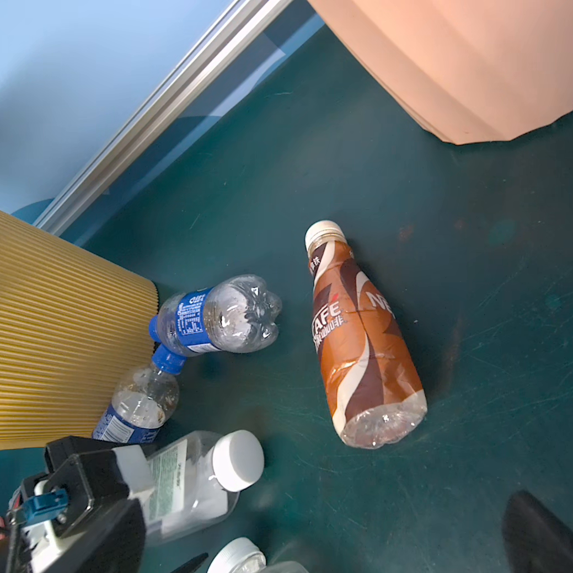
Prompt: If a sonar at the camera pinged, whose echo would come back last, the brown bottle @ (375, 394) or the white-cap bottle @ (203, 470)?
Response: the white-cap bottle

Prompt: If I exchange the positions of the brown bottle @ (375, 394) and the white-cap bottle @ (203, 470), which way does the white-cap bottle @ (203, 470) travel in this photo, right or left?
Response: right

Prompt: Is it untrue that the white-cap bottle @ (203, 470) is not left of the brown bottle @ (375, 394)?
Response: yes

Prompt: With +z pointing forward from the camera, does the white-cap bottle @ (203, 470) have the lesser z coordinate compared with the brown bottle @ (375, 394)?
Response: no

